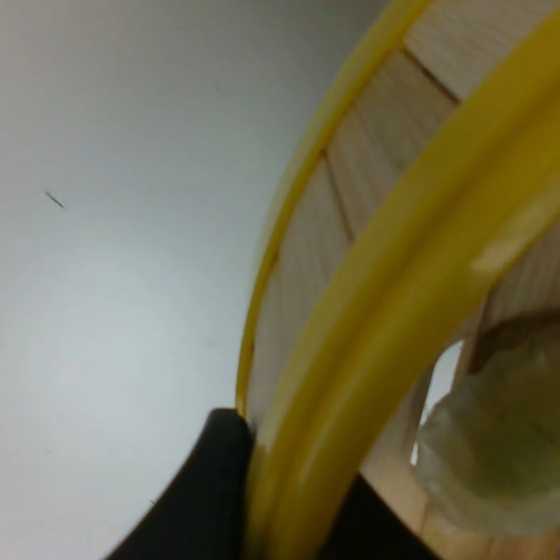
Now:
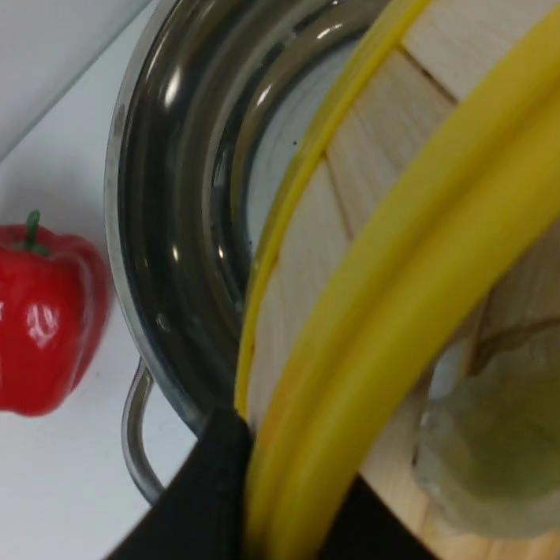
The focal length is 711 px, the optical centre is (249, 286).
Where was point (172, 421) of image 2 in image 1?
out of view
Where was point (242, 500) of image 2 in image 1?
on the gripper
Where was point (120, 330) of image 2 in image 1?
out of view
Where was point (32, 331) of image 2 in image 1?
out of view
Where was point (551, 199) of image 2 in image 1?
moved
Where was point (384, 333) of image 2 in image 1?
moved
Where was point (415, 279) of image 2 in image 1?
moved
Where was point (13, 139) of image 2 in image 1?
out of view
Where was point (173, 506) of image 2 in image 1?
on the gripper
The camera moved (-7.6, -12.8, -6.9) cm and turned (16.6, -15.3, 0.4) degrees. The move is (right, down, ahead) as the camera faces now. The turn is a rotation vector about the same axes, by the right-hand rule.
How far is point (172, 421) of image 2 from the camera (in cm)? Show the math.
In image 1: out of view, so can't triangulate
Depth: about 35.5 cm
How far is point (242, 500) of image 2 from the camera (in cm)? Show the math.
In image 1: it moves with the camera, so can't triangulate
Depth: about 8.6 cm
